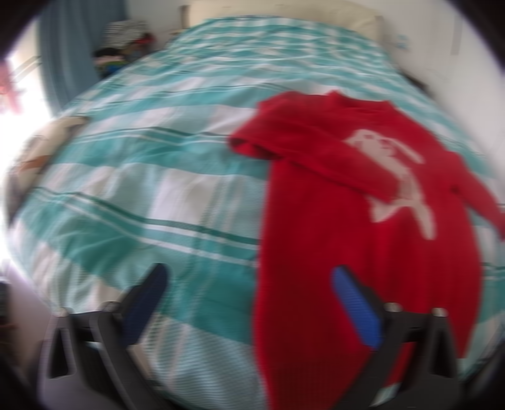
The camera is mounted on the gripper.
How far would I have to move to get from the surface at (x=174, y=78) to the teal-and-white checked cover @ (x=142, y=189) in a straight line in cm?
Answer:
44.5
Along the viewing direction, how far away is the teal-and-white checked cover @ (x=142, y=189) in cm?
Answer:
21.1
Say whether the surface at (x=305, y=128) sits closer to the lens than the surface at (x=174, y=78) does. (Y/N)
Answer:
Y
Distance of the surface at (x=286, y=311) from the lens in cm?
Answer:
12.4
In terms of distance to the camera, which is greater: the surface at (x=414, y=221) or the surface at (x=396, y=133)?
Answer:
surface at (x=396, y=133)
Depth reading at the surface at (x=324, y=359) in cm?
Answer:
9.9
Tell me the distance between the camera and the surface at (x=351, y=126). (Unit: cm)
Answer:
26.8
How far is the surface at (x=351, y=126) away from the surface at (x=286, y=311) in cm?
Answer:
29.0
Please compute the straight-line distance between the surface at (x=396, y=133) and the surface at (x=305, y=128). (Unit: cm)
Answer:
20.3
